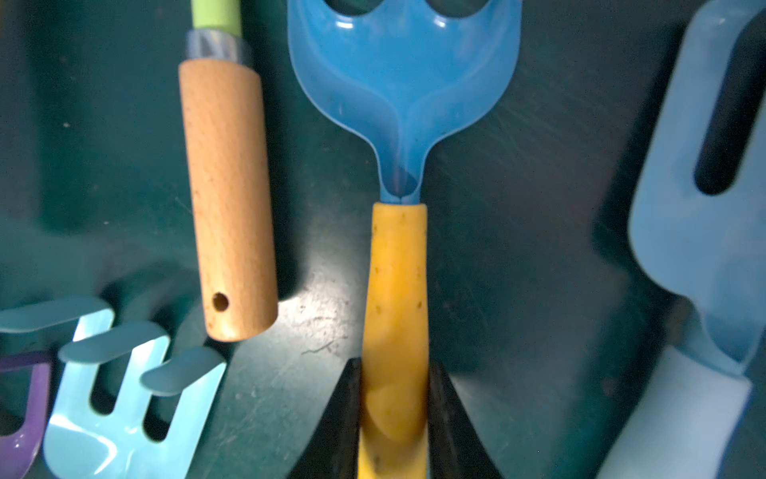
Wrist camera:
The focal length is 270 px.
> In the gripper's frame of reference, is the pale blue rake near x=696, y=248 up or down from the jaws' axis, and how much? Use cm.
4.4 centimetres up
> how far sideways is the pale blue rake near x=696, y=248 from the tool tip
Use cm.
10.3 centimetres right
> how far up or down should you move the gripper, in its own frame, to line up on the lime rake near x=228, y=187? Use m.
0.062 metres up
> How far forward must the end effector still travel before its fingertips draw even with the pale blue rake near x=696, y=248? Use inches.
0.6 inches
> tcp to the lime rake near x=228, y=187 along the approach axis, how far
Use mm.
19 millimetres
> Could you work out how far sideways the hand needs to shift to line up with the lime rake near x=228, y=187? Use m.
0.049 metres left
